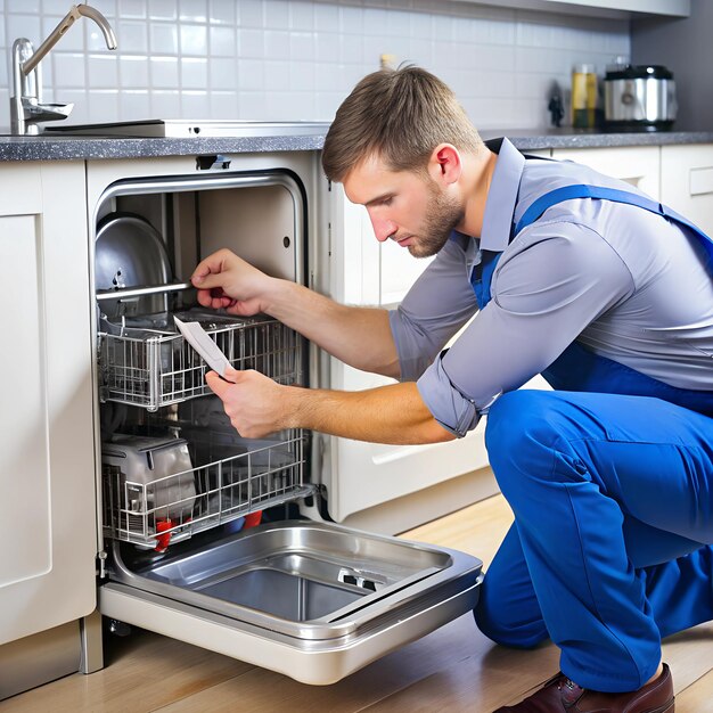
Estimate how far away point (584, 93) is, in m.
4.663
